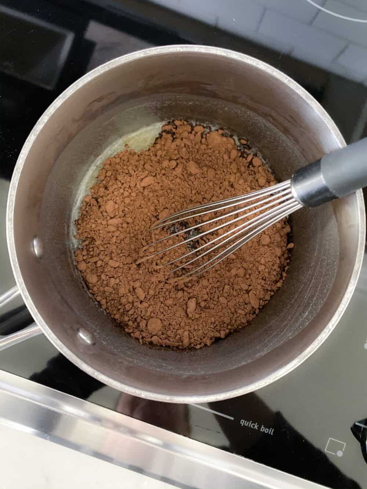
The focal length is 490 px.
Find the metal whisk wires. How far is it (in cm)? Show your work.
Position in the image: (215, 236)
Edge pixels: (136, 262), (292, 194)
Size in pixels = √((292 - 136)² + (262 - 194)²) = 170 px
Real size ≈ 8.5 cm
Distance = focal length × real size / size in pixels = 490 × 8.5 / 170 = 24.5 cm
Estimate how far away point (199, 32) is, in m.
0.237
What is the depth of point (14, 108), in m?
0.241
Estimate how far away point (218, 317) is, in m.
0.244
